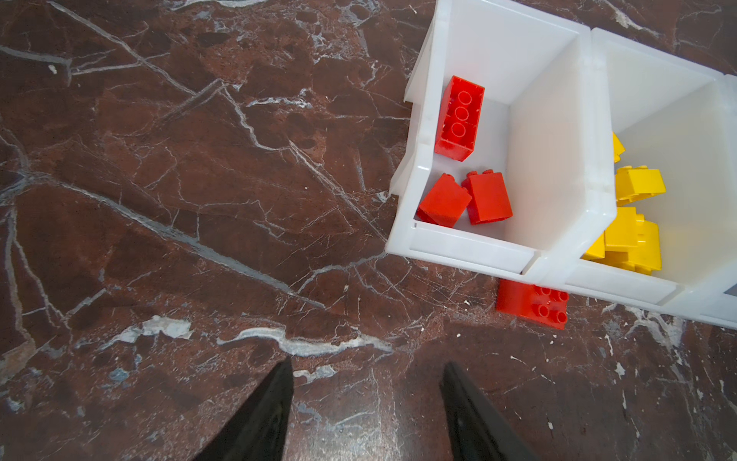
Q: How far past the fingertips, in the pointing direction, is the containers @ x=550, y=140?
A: Approximately 0.146 meters.
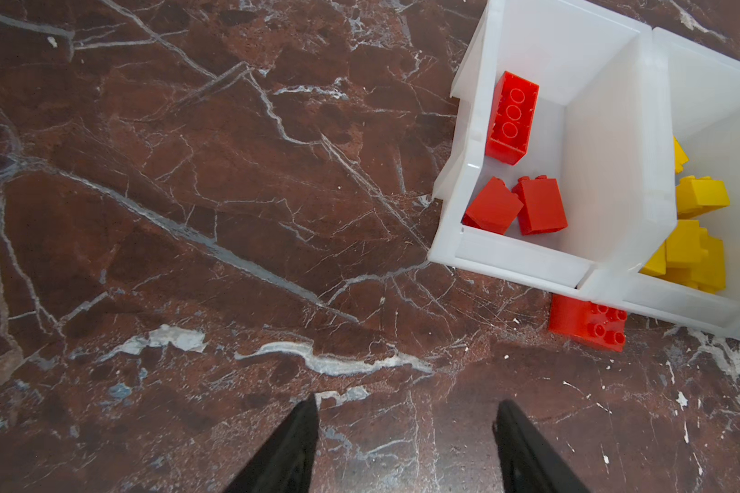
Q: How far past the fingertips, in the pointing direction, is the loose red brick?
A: Approximately 0.112 meters.
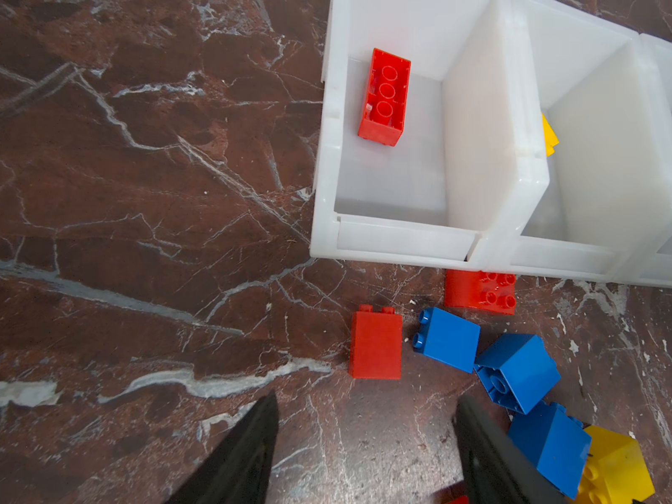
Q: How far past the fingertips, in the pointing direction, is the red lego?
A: Approximately 0.077 meters.
